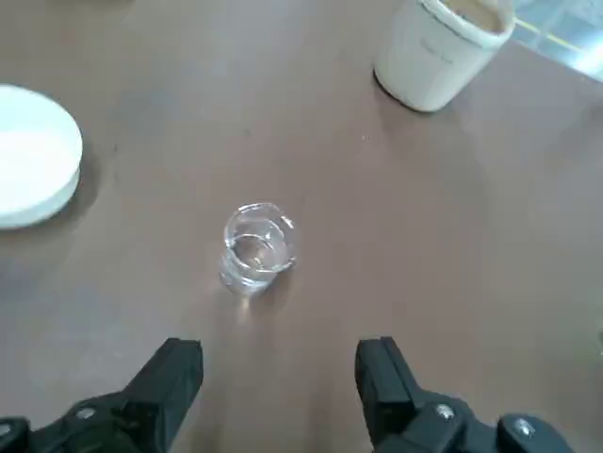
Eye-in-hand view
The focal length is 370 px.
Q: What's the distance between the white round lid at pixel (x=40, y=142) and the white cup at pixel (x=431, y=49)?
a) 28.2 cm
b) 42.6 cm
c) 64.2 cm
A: b
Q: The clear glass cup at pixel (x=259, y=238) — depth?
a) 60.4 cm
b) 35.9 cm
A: b
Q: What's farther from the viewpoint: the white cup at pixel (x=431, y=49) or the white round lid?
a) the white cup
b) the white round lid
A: a
